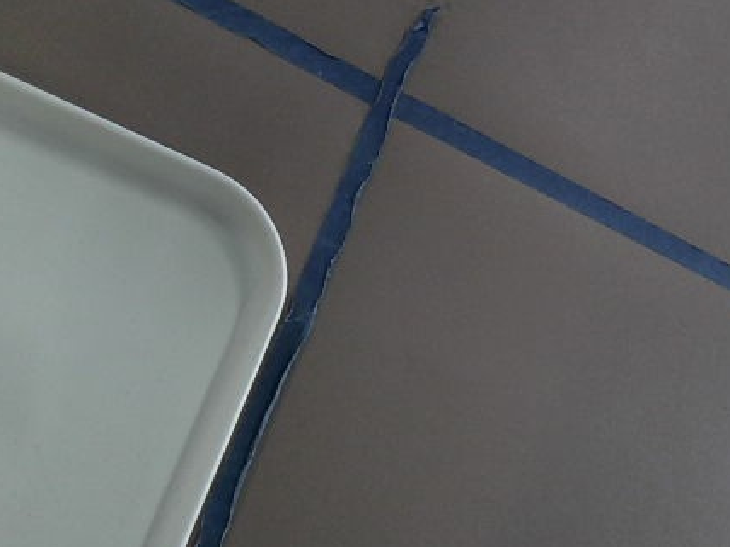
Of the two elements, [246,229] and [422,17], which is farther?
[422,17]

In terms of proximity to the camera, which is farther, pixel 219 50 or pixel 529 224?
pixel 529 224

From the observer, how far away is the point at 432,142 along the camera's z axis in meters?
0.284

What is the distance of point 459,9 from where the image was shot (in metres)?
0.294

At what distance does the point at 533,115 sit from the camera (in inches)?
11.66

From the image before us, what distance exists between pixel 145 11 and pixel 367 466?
0.532ft

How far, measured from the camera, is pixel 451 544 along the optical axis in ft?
0.866

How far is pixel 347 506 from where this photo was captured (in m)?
0.256

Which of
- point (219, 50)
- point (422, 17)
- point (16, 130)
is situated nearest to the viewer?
point (16, 130)

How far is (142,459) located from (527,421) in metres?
0.130

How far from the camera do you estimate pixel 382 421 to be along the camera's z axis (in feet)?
0.866

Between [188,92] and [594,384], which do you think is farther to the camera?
[594,384]

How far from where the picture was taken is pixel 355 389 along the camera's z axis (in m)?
0.263

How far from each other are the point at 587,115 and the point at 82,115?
17.8cm

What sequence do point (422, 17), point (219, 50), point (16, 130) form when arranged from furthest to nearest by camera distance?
point (422, 17) > point (219, 50) > point (16, 130)

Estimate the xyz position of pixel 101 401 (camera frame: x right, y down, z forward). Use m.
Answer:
(-0.078, 0.038, 0.239)

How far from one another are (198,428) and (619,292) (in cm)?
16.2

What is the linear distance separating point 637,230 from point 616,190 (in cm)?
1.8

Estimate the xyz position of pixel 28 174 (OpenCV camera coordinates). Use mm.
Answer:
(-98, -29, 244)

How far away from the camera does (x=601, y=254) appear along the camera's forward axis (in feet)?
0.971

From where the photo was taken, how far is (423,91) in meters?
0.286

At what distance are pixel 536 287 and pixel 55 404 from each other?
16.4cm

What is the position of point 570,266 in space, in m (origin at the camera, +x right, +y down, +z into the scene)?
(0.077, -0.003, 0.292)
